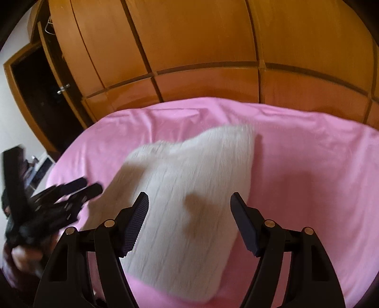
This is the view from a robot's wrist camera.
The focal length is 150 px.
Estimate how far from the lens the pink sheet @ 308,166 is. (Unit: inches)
The pink sheet @ 308,166 sits about 8.9 in away.
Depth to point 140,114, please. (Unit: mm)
Point 140,114 sits about 528 mm away.
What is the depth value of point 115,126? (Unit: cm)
Looks like 54.0 cm.
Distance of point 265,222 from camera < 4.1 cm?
No
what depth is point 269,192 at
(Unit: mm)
224 mm.
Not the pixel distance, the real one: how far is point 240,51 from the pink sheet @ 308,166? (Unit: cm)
roughly 31.2 cm
